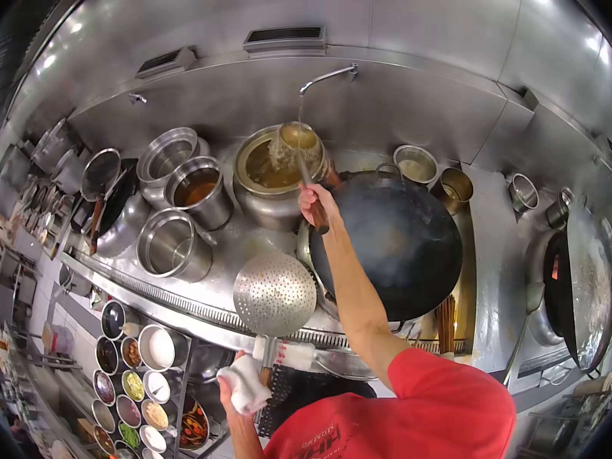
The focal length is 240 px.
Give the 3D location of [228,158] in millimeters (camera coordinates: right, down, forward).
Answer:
(-374, -345, 1061)

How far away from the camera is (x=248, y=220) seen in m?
0.89

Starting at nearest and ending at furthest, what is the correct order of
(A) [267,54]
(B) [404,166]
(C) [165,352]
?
1. (C) [165,352]
2. (A) [267,54]
3. (B) [404,166]

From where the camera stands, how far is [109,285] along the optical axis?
2.370 feet

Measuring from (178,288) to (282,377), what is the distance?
0.84 meters

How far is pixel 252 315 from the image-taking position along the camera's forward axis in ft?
2.28

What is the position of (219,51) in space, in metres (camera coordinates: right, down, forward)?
(-0.349, -0.722, 0.701)

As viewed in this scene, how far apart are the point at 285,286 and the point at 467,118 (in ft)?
3.19

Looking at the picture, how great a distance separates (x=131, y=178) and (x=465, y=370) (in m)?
1.22

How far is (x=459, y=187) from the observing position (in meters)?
0.82

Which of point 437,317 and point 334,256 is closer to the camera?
point 334,256

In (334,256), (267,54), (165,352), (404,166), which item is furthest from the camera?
(404,166)

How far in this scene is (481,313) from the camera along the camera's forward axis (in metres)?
0.61

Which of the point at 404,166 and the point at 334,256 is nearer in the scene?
the point at 334,256

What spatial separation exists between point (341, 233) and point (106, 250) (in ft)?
3.63

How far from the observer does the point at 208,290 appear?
0.80 meters

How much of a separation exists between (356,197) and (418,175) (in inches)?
15.21

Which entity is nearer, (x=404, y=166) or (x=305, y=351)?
(x=305, y=351)

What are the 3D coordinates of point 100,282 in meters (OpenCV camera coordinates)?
(-0.918, 0.245, 0.728)

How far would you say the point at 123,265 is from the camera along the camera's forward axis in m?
0.83

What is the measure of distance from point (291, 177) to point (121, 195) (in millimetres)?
786

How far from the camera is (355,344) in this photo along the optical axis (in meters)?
0.37

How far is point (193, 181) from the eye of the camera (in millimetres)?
827
